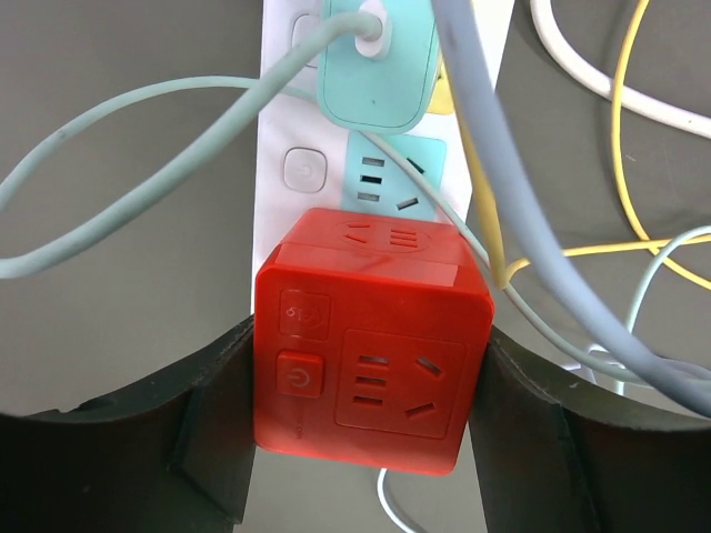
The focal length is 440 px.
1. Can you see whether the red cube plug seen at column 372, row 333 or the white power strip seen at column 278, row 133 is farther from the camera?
the white power strip
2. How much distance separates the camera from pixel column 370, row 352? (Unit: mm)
approx. 108 mm
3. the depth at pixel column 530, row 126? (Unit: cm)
approx. 16.6 cm
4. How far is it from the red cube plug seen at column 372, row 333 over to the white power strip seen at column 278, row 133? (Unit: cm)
approx. 8.0 cm
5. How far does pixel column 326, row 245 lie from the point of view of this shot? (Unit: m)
approx. 0.118 m
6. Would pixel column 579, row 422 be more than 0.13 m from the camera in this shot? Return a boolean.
false
